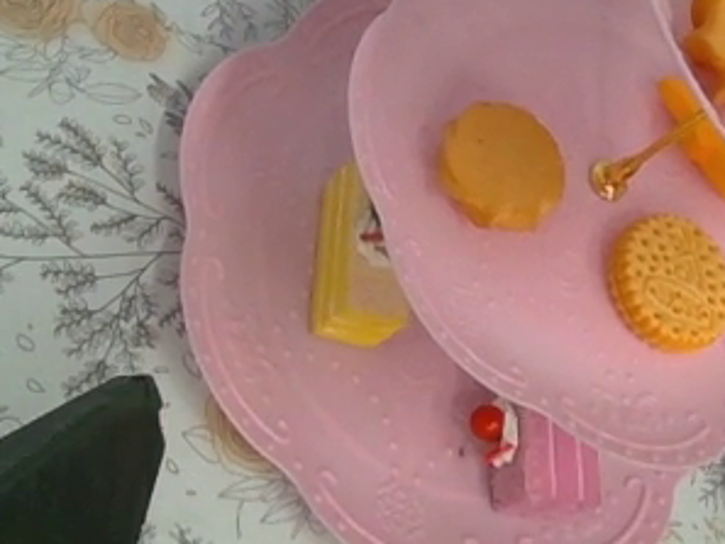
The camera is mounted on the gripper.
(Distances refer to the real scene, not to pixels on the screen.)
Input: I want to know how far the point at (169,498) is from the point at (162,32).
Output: ~18.4cm.
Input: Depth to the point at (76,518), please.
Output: ~12.2cm.
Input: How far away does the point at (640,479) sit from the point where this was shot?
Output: ~43.4cm.
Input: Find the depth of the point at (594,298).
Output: ~33.4cm.
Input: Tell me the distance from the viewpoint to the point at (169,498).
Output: ~36.2cm.
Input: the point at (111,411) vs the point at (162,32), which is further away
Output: The point at (162,32).
